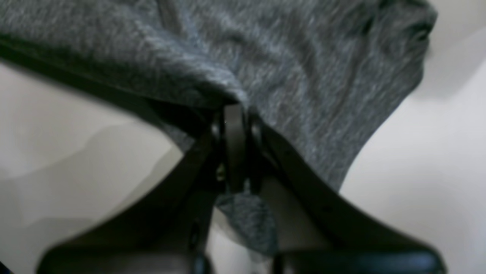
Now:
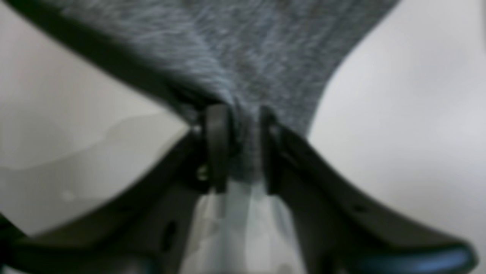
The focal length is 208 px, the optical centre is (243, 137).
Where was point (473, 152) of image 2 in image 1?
[384, 171]
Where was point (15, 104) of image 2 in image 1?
out of view
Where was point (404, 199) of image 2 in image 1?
hidden
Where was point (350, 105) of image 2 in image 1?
hidden
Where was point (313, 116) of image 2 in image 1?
hidden
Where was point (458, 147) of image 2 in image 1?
[371, 167]
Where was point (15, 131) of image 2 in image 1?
out of view
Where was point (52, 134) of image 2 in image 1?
out of view
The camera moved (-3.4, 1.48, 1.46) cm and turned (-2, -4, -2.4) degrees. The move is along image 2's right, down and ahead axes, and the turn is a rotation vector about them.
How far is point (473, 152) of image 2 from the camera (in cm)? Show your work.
Match in image 1: (384, 171)
Lens distortion: too large to triangulate
Depth by eye ≈ 13.0 cm
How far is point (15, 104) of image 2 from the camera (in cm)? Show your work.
Match in image 1: out of view, so can't triangulate
Depth by eye ≈ 11.6 cm
